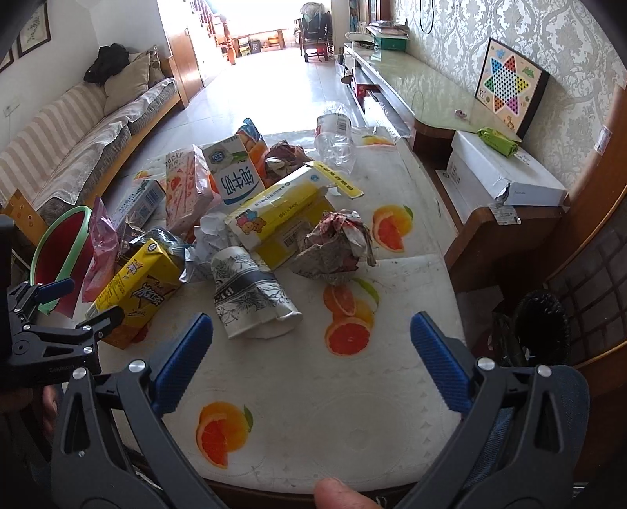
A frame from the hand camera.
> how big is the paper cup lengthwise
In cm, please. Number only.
9.4
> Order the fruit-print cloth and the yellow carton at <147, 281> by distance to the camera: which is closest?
fruit-print cloth
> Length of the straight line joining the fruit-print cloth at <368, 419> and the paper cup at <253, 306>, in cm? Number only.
14.7
